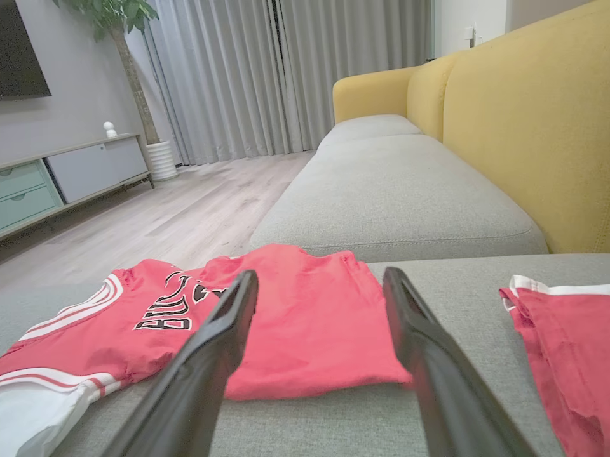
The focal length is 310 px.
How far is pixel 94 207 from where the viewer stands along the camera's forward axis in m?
2.635

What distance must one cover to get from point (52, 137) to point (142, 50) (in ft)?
5.282

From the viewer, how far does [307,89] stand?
3.440 meters

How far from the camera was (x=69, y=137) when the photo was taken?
8.310 feet

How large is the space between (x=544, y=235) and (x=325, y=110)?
126.52 inches

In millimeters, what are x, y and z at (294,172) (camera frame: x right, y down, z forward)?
(-85, -460, 2663)

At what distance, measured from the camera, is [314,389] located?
21.0 cm

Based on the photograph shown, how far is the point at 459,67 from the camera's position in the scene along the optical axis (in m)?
1.201

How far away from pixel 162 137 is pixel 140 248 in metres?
2.357

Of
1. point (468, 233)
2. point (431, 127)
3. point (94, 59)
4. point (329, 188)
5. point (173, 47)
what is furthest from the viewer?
point (173, 47)

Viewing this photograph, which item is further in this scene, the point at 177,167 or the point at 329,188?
the point at 177,167

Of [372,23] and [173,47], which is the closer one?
[372,23]

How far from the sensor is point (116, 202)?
2.646 m

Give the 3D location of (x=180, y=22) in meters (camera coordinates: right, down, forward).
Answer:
(-1.286, -2.126, 3.393)

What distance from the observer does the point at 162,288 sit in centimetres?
40.5

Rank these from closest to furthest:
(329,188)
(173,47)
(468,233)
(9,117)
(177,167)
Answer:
1. (468,233)
2. (329,188)
3. (9,117)
4. (173,47)
5. (177,167)

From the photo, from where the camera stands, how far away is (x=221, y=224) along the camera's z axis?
5.800 ft

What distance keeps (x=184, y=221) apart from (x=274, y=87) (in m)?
2.191

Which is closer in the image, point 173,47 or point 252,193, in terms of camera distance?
point 252,193

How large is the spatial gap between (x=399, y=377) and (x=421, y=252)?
1.129 ft

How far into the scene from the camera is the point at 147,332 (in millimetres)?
303

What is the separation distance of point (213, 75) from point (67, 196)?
211.3cm

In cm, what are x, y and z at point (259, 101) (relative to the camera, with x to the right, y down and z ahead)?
(-49.5, -138.6, 357.0)
